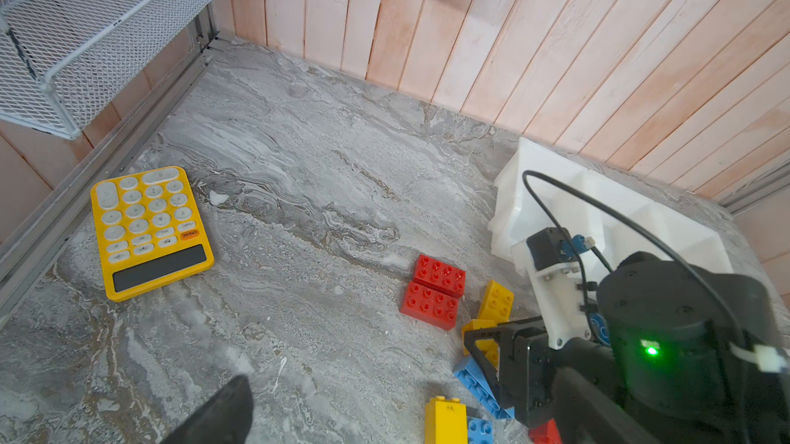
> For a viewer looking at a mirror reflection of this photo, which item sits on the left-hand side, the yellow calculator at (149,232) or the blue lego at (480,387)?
The blue lego
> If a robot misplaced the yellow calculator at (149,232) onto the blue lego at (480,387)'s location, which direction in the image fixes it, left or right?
Left
